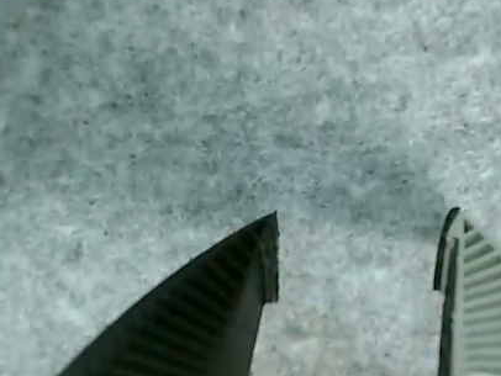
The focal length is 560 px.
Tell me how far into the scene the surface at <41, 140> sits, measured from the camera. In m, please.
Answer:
About 0.128 m.
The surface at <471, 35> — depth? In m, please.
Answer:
About 0.107 m.
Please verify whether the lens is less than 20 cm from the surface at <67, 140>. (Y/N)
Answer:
Y.
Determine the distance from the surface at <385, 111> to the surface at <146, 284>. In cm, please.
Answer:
About 6.9 cm.
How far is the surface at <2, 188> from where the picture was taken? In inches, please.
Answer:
About 5.3 in.
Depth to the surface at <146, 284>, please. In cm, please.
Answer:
About 13.7 cm.
